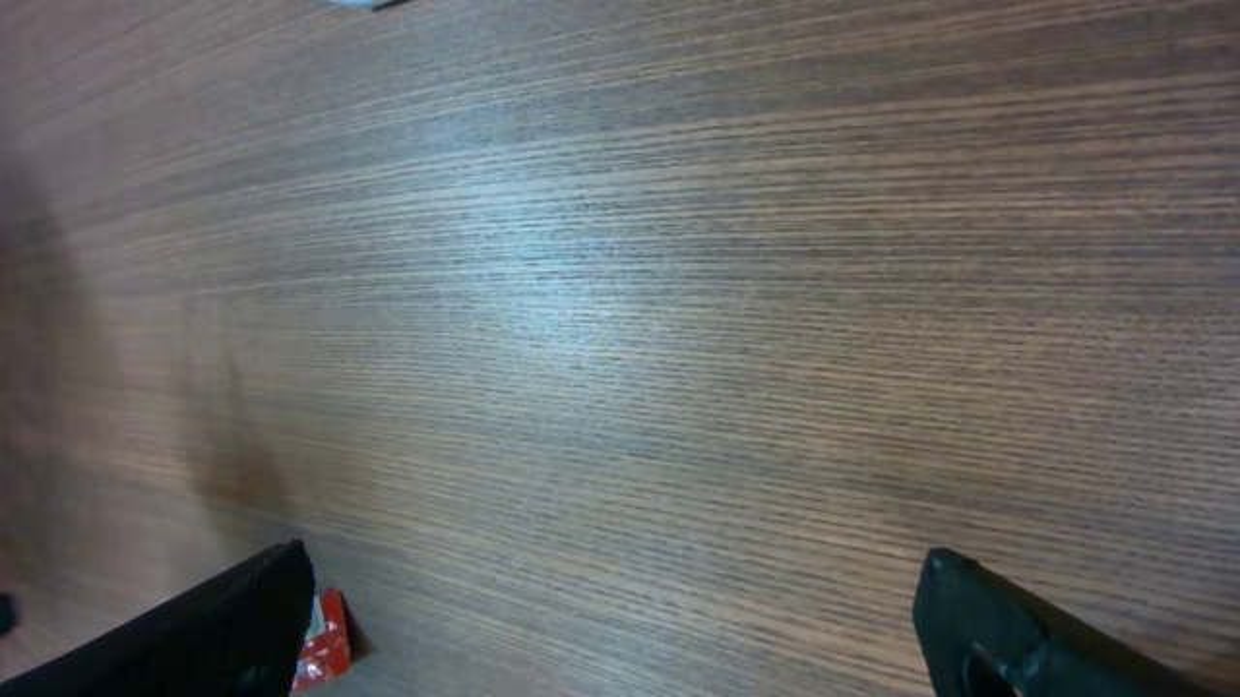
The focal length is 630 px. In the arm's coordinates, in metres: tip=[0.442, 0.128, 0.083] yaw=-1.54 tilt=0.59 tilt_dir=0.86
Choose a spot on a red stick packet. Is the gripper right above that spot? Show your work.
Red stick packet: pixel (324, 651)
Going straight down, the gripper lands at: (759, 457)
Offset right in the picture ≈ -0.177 m
Offset up in the picture ≈ -0.099 m
Picture right, in the arm's axes = (cos(yaw), sin(yaw)) = (cos(-1.54), sin(-1.54)) = (0.031, -1.000)
Picture up, in the arm's axes = (-sin(yaw), cos(yaw)) = (1.000, 0.031)
Move = offset right × picture right + offset up × picture up = -0.177 × (0.031, -1.000) + (-0.099) × (1.000, 0.031) = (-0.104, 0.174) m
Target = tip + move = (0.442, 0.128) + (-0.104, 0.174) = (0.338, 0.302) m
Length of the move = √((-0.104)² + 0.174²) = 0.203 m
Lined up (within 0.02 m)? 0.203 ≥ 0.02, so no
